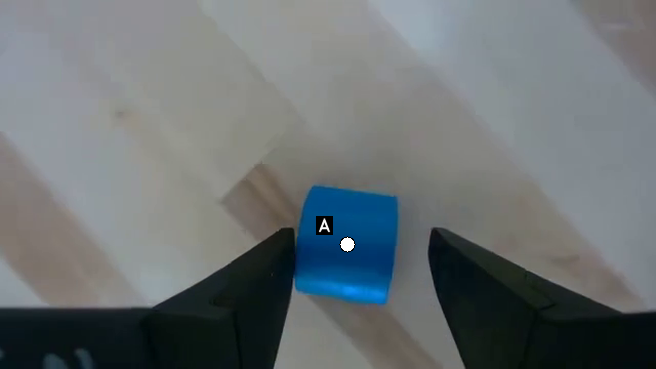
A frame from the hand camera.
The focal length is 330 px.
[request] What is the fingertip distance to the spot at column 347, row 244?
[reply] 1.2 cm.
